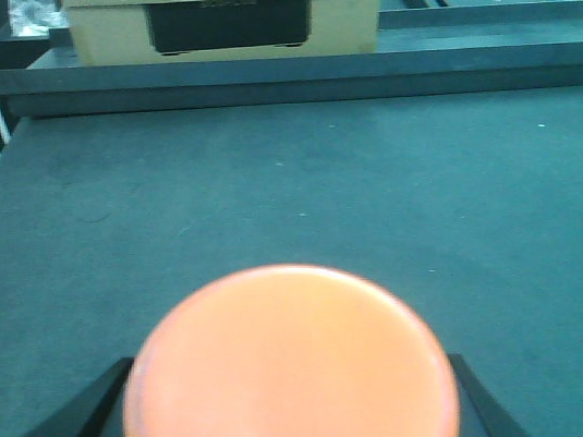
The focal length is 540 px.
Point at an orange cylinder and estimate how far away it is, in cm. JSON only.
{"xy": [290, 398], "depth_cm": 8.5}
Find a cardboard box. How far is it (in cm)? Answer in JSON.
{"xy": [113, 32], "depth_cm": 79.7}
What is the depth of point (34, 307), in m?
0.559
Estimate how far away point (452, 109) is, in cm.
84.8
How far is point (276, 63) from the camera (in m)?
0.820
